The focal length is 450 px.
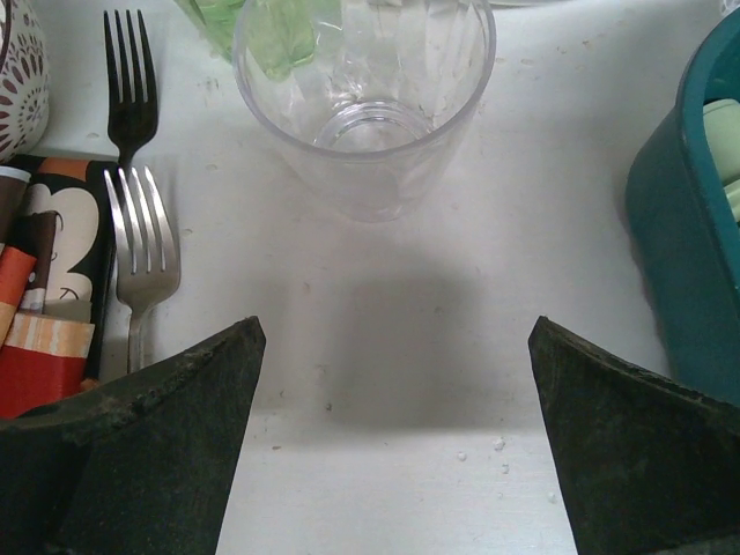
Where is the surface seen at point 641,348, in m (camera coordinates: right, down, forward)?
(0.103, 0.026, 0.172)

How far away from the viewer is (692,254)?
5.43 inches

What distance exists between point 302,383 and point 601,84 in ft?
0.60

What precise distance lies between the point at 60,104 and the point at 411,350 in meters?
0.20

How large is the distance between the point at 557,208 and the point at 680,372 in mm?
76

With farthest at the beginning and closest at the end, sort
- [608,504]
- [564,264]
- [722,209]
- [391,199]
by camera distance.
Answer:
[564,264], [391,199], [722,209], [608,504]

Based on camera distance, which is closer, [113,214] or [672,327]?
[672,327]

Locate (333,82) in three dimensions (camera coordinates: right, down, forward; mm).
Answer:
(-15, -81, 186)

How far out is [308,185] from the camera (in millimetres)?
190

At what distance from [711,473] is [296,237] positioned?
15.6 cm

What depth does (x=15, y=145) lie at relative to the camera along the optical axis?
17.3 centimetres

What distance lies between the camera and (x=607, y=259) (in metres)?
0.18

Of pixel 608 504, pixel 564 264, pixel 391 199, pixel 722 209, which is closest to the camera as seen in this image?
pixel 608 504

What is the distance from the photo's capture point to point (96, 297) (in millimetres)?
181

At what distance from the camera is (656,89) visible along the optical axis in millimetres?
197

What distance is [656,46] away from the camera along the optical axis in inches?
7.97

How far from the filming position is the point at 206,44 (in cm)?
21.5

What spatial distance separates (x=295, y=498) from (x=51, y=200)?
15.4 cm

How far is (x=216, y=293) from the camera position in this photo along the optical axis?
185 millimetres

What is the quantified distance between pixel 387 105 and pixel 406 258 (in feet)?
0.23

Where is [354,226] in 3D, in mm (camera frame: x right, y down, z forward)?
(-7, -22, 190)

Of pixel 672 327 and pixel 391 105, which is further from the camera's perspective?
pixel 391 105

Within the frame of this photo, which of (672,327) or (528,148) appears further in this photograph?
(528,148)
